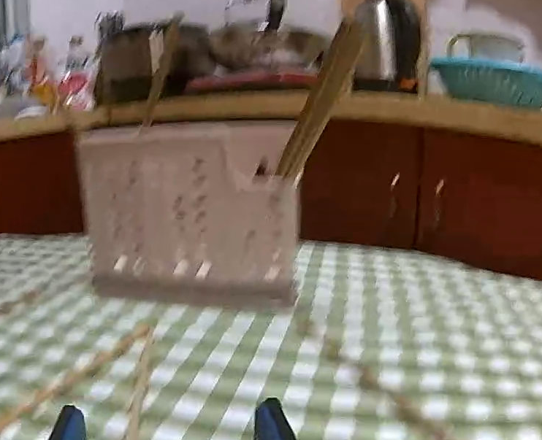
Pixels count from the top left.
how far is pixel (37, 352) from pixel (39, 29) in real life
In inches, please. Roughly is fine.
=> 59 in
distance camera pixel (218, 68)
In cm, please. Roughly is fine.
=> 108 cm
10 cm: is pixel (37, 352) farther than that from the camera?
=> yes
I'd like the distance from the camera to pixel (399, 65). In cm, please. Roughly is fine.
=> 84 cm
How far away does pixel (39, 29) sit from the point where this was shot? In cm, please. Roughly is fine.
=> 137 cm
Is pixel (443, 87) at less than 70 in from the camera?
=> yes
